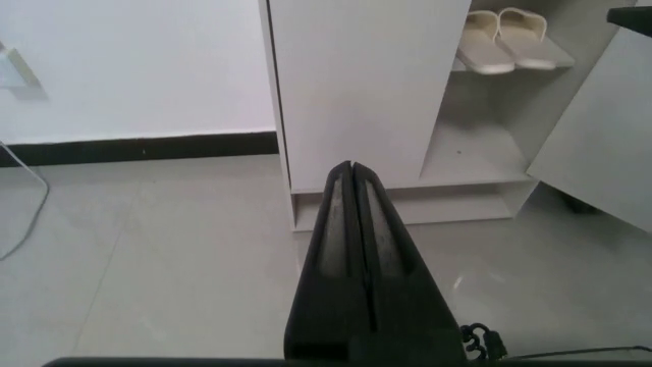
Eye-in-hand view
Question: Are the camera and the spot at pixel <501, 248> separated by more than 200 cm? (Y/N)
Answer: N

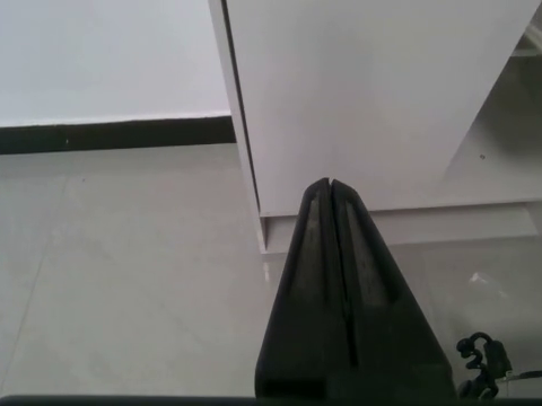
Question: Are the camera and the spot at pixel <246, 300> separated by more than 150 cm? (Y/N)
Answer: N

